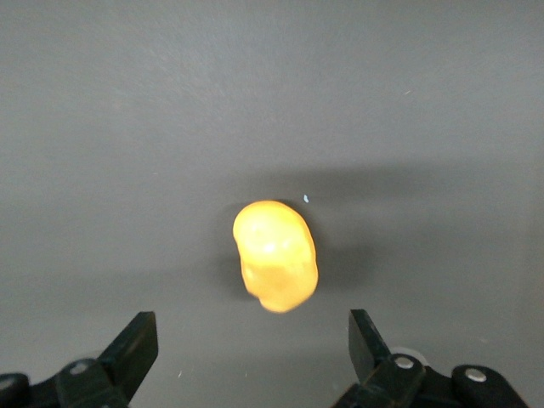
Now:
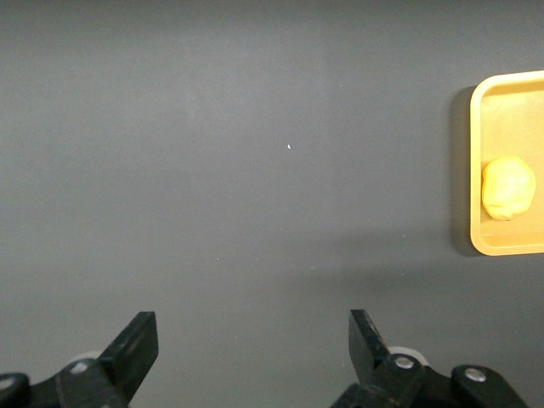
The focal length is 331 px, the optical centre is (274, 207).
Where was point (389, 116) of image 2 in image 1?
[487, 150]
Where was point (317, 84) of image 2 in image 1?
[363, 85]
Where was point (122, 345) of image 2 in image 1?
on the gripper
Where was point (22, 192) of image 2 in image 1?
out of view
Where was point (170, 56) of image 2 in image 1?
[72, 13]
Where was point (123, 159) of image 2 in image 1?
out of view
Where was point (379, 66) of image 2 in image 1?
[480, 57]
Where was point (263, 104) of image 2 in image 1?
[259, 118]
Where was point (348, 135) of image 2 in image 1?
[412, 181]
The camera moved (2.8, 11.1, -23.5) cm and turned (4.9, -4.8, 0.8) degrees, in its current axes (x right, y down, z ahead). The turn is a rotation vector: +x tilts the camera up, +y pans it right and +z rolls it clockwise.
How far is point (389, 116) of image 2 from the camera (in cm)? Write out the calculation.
In image 1: (487, 150)
Lens distortion: small
With the camera's turn undone = (487, 150) rotated by (-4.9, 4.8, -0.8) degrees = (525, 173)
Parallax in x = 525 - 389 = 136 px
Pixels from centre = 525 - 274 = 251 px
Depth = (focal length * move right - pixels from centre * move ahead) / parallax = (331 * 2.8 - 251 * (-23.5)) / 136 = (926.8 - (-5898.5)) / 136 = 6825.3 / 136 = 50.2 cm
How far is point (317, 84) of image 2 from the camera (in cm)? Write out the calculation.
In image 1: (363, 85)
Lens distortion: small
With the camera's turn undone = (363, 85) rotated by (-4.9, 4.8, -0.8) degrees = (389, 112)
Parallax in x = 389 - 317 = 72 px
Pixels from centre = 389 - 274 = 115 px
Depth = (focal length * move right - pixels from centre * move ahead) / parallax = (331 * 2.8 - 115 * (-23.5)) / 72 = (926.8 - (-2702.5)) / 72 = 3629.3 / 72 = 50.4 cm
